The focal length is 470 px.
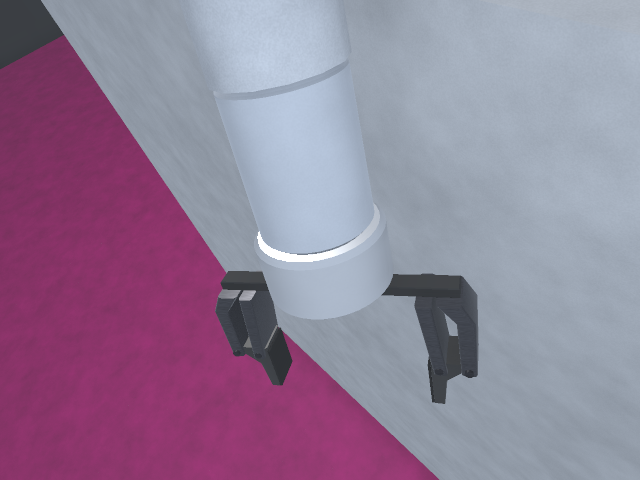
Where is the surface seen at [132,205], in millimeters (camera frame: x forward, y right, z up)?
(1745, -691, 127)

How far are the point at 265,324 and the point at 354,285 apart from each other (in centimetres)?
8.9

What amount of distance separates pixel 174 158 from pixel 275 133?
0.672 metres

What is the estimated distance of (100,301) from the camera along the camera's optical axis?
148.9 centimetres

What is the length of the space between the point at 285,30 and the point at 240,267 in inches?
37.07

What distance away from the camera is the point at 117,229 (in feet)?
5.516

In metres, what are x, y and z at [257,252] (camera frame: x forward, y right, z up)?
(0.224, -0.030, -0.006)

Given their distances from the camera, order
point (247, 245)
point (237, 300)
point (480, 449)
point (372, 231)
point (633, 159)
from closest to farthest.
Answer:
1. point (633, 159)
2. point (372, 231)
3. point (237, 300)
4. point (480, 449)
5. point (247, 245)

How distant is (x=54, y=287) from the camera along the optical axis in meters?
1.575

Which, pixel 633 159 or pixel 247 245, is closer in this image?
pixel 633 159

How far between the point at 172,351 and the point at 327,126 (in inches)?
49.48

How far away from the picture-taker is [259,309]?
0.890ft

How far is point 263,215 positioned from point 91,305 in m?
1.474

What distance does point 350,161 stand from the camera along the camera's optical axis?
0.634ft

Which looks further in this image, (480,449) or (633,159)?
(480,449)

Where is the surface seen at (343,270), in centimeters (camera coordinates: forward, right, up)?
(20.7, 1.0, -1.3)

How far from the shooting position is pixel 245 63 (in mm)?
162

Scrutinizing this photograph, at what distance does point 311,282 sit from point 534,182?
110mm

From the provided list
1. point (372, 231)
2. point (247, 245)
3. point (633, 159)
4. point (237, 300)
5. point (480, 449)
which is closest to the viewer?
point (633, 159)

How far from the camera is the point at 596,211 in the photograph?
7.81 inches

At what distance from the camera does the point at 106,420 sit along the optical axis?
48.40 inches

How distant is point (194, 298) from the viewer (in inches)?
55.52

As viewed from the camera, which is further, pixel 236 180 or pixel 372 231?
pixel 236 180
